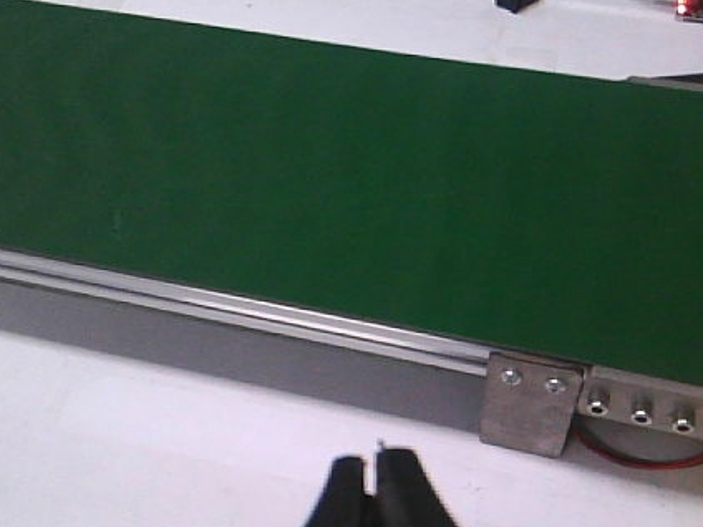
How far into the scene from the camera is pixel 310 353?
372 mm

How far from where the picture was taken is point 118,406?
14.23 inches

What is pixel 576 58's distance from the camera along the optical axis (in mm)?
483

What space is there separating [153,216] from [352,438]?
0.124m

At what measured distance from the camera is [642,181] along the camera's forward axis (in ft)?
1.082

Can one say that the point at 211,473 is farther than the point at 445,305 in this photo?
Yes

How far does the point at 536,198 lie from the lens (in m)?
0.328

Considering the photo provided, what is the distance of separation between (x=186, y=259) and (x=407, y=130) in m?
0.111

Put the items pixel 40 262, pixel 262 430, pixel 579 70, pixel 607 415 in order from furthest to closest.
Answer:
pixel 579 70, pixel 262 430, pixel 40 262, pixel 607 415

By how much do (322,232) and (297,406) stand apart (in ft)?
0.271

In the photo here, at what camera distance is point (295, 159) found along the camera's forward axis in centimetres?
34.8

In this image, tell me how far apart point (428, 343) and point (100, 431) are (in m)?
0.155

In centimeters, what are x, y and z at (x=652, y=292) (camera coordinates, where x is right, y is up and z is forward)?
(11.0, -1.1, 29.7)

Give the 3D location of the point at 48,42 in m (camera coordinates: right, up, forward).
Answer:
(-0.146, 0.107, 0.406)

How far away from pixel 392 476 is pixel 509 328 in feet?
0.646

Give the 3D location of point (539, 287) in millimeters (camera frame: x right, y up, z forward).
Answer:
(70, -9, 302)

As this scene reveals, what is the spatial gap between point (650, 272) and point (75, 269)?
220 millimetres

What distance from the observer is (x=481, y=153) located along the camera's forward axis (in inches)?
13.56

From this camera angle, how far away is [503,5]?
515mm

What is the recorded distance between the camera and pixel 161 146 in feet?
1.173

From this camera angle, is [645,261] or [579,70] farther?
[579,70]

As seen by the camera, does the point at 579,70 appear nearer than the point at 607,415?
No

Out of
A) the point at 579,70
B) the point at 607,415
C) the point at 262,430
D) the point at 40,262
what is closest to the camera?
the point at 607,415
